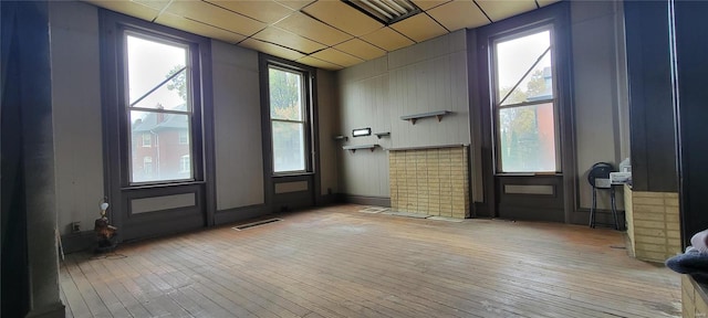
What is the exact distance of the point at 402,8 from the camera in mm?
4660

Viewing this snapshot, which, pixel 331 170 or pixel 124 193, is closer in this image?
pixel 124 193

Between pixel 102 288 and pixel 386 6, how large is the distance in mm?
4651

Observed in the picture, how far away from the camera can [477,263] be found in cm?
301

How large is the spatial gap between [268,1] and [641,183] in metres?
4.63

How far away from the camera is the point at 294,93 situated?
6.95 m

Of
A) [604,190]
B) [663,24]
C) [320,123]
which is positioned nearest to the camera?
[663,24]

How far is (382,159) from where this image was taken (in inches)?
263

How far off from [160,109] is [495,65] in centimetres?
540

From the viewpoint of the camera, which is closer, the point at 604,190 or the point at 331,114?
the point at 604,190

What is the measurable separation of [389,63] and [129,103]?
4525 mm

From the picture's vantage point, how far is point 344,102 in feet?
24.3

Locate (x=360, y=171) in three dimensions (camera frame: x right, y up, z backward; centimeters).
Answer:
(14, -29, -715)

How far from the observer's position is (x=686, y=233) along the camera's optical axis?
1.58 metres

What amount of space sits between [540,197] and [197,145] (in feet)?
18.2

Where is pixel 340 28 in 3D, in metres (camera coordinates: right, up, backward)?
(-0.23, 2.13, -5.13)

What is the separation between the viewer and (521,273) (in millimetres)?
2713

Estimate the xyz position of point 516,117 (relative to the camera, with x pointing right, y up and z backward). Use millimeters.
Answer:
(2590, 663, -5039)

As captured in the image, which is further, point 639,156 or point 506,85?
point 506,85

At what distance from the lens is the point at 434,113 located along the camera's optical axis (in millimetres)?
5633

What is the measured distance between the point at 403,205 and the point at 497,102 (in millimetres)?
2486

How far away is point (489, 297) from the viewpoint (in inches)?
89.4

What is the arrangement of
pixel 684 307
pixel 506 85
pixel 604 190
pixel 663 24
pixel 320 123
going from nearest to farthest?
pixel 684 307
pixel 663 24
pixel 604 190
pixel 506 85
pixel 320 123
